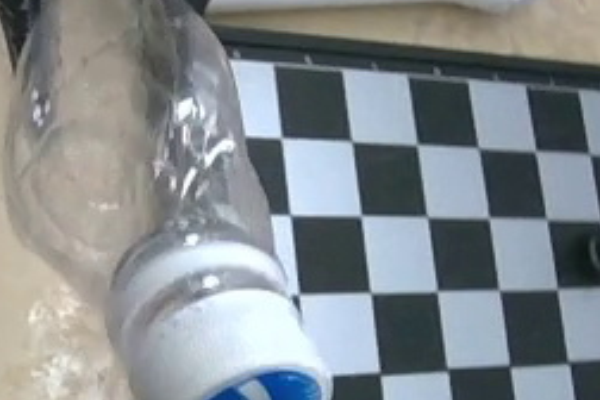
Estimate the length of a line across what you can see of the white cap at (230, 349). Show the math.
Physical size ≈ 2.8 cm
Edges: (137, 393), (299, 318)
Size in pixels = √((299 - 137)² + (393 - 318)²) = 179 px
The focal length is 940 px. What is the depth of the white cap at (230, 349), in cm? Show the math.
Distance = focal length · physical size / size in pixels = 940 · 2.8 / 179 = 14.7 cm
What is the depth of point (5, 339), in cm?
37.4
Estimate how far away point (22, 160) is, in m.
0.172
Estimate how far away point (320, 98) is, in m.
0.425
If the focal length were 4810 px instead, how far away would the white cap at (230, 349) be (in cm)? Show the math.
Distance = focal length · physical size / size in pixels = 4810 · 2.8 / 179 = 75.2 cm
